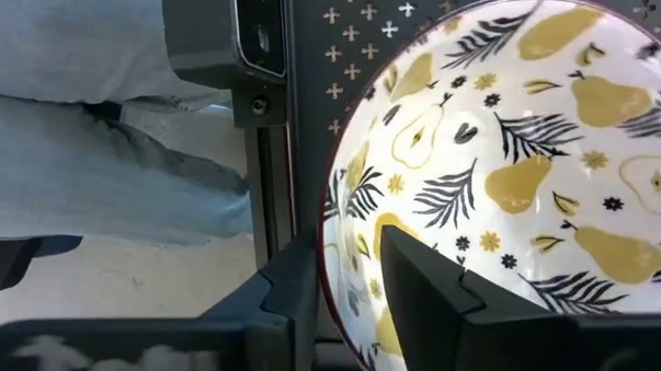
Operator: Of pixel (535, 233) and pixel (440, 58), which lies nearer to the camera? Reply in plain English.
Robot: Looks like pixel (440, 58).
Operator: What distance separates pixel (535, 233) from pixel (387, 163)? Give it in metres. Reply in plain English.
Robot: Somewhere around 0.064 meters.
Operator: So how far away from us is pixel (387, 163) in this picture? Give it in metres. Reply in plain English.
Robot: Roughly 0.131 meters.
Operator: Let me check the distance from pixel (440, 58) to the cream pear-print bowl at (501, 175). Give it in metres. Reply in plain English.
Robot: approx 0.055 meters
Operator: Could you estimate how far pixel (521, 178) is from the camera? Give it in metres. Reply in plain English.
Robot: I'd say 0.138 meters.
